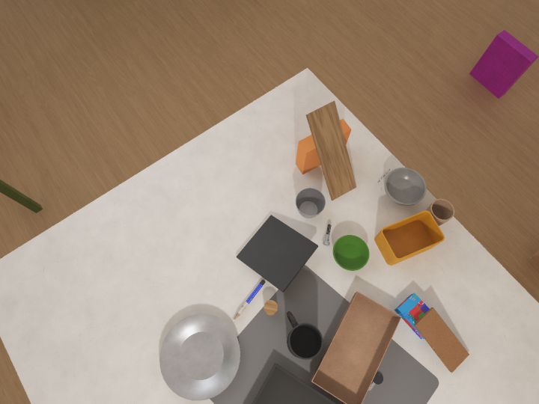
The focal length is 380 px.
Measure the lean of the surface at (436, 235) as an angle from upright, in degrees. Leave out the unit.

0

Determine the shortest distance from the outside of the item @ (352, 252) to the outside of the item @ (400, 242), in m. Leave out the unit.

0.034

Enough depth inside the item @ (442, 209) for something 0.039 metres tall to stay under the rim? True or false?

True

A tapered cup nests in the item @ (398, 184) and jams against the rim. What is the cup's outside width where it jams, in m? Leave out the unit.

0.101

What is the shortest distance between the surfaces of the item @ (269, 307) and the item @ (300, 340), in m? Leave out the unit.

0.028

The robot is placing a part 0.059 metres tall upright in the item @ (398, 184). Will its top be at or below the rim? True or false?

False

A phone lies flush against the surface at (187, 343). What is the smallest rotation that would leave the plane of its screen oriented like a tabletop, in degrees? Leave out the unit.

1

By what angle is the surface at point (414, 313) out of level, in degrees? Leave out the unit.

0

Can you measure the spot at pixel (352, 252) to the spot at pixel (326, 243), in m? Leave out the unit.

0.069

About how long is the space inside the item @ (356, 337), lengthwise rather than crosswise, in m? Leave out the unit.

0.225

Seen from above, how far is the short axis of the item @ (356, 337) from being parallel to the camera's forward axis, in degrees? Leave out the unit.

59

